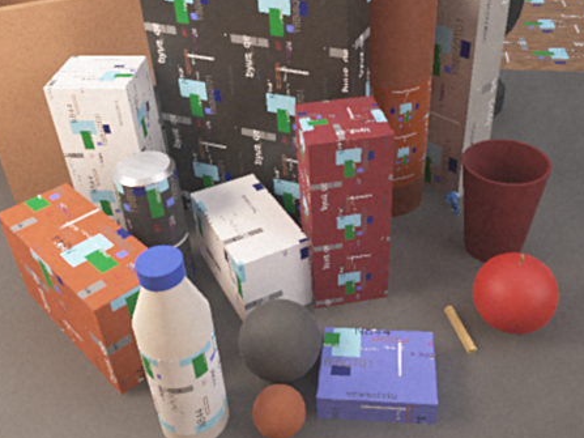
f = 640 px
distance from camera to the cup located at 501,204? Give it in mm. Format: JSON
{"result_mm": 576}
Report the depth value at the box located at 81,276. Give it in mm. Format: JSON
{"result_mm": 506}
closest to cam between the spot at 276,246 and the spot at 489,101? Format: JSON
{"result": "spot at 276,246"}
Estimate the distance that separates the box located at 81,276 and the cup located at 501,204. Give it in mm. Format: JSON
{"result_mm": 364}
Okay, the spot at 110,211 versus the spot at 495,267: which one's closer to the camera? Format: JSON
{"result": "spot at 495,267"}
